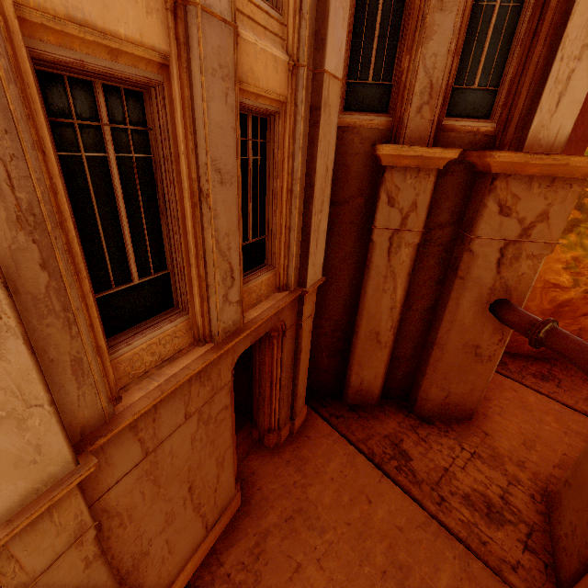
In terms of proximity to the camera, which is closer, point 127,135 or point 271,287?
point 127,135

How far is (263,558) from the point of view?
5848mm

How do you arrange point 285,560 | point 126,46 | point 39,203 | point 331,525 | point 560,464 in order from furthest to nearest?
point 560,464 > point 331,525 > point 285,560 > point 126,46 > point 39,203

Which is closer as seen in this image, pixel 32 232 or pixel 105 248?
pixel 32 232

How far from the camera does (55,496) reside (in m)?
2.47

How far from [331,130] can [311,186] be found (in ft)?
3.62

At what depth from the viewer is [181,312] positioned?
4039mm

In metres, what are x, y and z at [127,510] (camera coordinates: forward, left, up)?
(3.70, 2.10, -2.72)

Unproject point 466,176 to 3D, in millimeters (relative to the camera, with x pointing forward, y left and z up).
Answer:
(6809, -3989, 2713)

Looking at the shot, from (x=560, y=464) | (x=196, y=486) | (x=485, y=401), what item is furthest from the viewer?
(x=485, y=401)

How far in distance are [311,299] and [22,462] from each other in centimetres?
550

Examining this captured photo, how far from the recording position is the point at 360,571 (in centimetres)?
574

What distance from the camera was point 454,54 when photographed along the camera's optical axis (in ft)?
19.2

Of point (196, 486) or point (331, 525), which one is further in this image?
point (331, 525)

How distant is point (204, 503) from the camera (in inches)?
210

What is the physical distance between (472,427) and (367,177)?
318 inches

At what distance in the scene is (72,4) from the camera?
2.13 metres

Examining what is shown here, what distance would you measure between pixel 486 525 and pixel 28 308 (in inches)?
363

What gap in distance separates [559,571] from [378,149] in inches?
360

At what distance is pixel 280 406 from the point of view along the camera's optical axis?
758 centimetres

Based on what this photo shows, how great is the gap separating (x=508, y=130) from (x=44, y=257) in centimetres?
825

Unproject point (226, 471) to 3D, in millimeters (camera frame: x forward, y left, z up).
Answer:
(5785, 1329, -3498)

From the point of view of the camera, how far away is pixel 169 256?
3.76 metres
